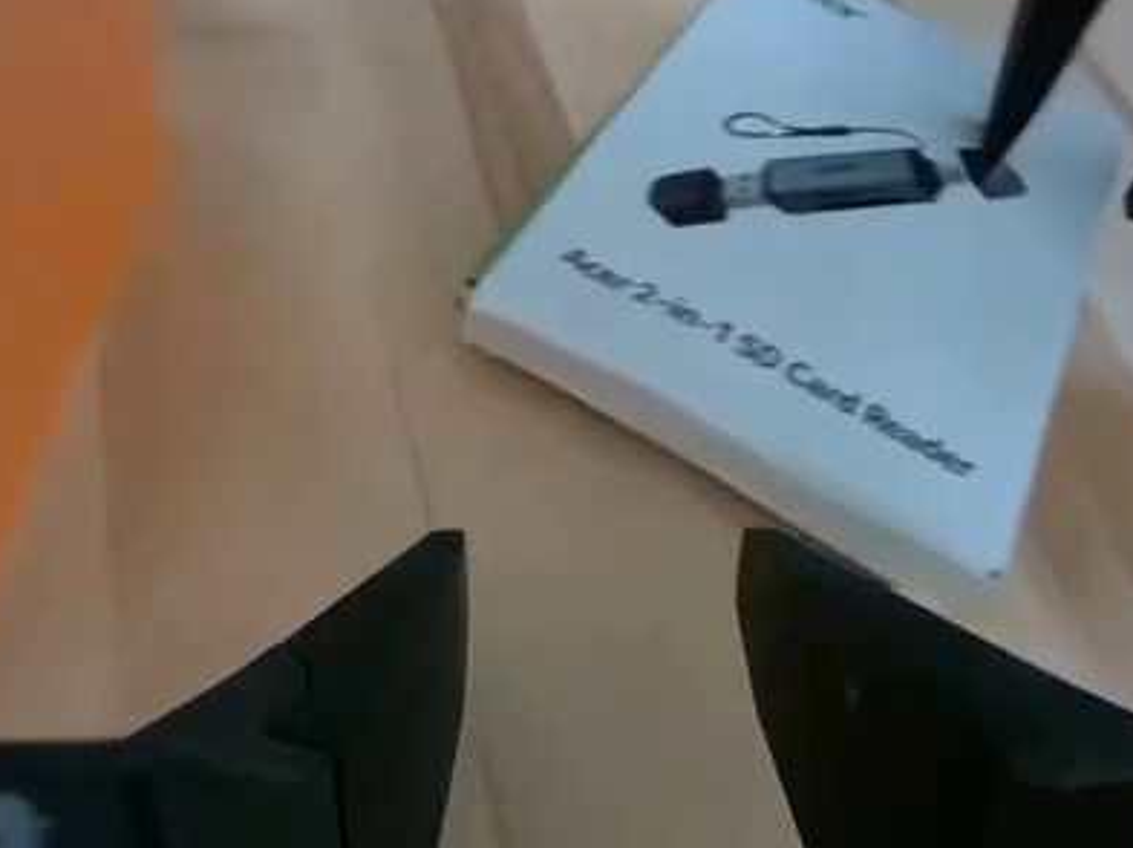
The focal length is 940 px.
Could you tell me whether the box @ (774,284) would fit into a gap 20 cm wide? yep
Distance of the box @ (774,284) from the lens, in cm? Looks like 15.7 cm.
